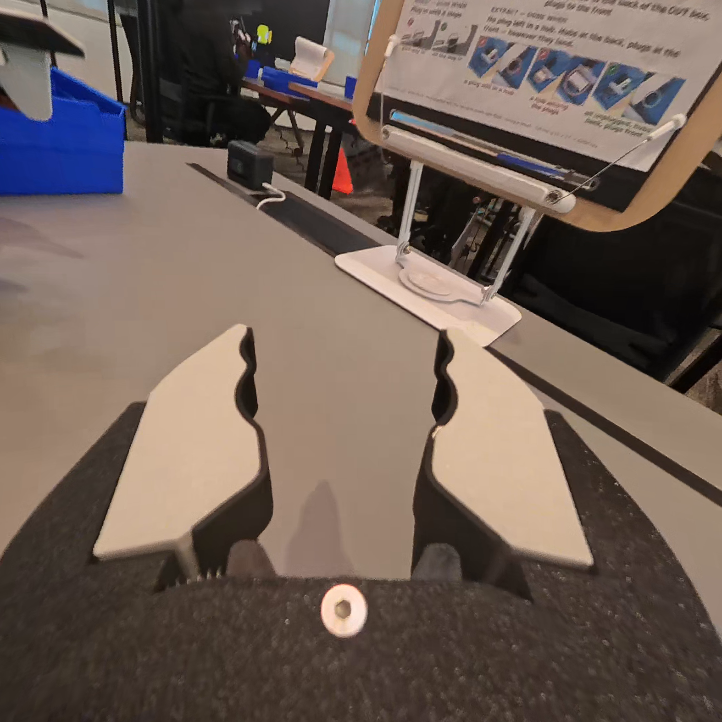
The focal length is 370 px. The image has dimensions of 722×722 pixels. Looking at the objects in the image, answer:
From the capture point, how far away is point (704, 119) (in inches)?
11.14

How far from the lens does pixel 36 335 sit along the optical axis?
25.0cm

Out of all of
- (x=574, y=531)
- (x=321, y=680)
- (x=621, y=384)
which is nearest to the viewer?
(x=321, y=680)

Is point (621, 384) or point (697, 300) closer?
point (621, 384)

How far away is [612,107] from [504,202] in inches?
66.42

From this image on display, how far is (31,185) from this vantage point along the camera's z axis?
397 mm

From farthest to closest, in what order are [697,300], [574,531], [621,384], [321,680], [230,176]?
[697,300] → [230,176] → [621,384] → [574,531] → [321,680]

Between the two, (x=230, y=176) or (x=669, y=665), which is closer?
(x=669, y=665)

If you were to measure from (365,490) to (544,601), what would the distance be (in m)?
0.182

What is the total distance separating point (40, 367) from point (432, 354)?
313 millimetres

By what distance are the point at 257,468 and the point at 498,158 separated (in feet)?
1.277

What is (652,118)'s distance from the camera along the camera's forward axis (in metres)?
0.296

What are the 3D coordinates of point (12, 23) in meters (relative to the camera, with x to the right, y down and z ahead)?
(-0.210, -0.202, 0.209)

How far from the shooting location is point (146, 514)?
0.063 m

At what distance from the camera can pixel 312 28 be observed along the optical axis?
157.42 inches

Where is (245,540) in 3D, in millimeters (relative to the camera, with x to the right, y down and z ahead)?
(-23, 35, 72)

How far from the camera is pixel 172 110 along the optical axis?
2076 millimetres

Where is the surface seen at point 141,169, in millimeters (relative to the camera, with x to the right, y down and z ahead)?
(-350, -303, 566)

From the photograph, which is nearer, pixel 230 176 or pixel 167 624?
pixel 167 624

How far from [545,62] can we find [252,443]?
0.408 meters

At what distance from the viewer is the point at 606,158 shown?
0.315 meters

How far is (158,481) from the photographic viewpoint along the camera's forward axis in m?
0.069

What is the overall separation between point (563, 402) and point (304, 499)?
0.277m
